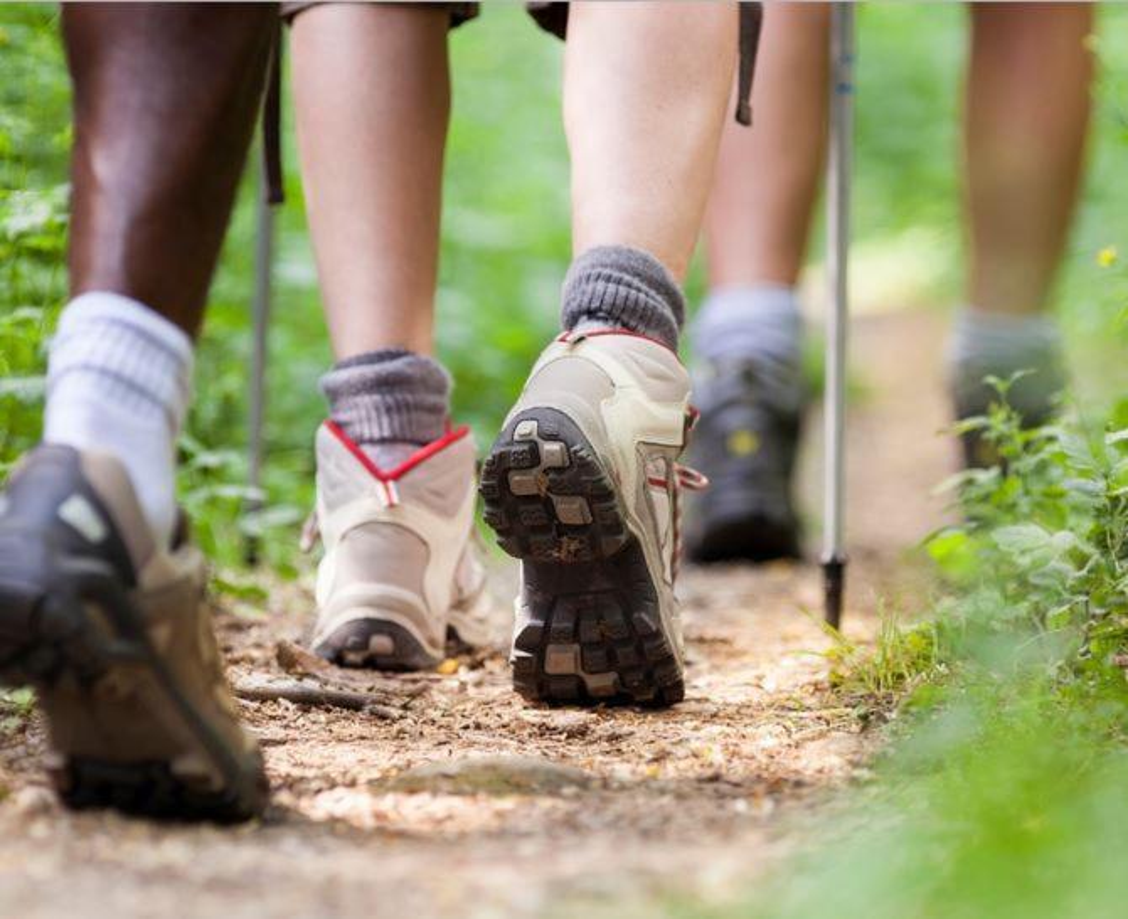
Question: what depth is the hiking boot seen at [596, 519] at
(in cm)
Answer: Its depth is about 153 centimeters.

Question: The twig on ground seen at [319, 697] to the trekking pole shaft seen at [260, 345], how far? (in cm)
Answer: Best guess: 86 centimeters.

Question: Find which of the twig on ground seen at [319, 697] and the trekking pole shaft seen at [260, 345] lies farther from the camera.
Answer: The farther one is the trekking pole shaft.

